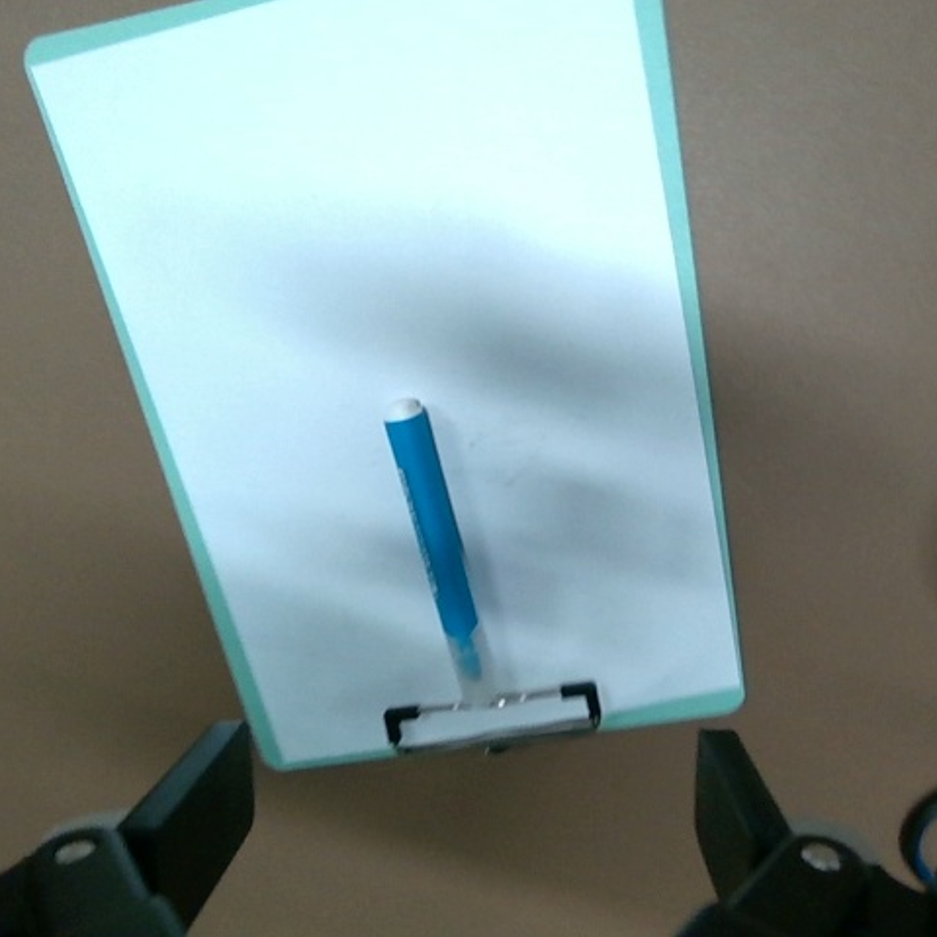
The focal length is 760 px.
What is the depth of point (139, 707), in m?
0.348
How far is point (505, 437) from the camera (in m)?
0.299
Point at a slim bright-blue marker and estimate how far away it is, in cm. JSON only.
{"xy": [433, 536], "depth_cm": 29.8}
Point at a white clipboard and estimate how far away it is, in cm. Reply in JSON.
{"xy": [294, 233], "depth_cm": 28.0}
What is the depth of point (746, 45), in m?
0.256
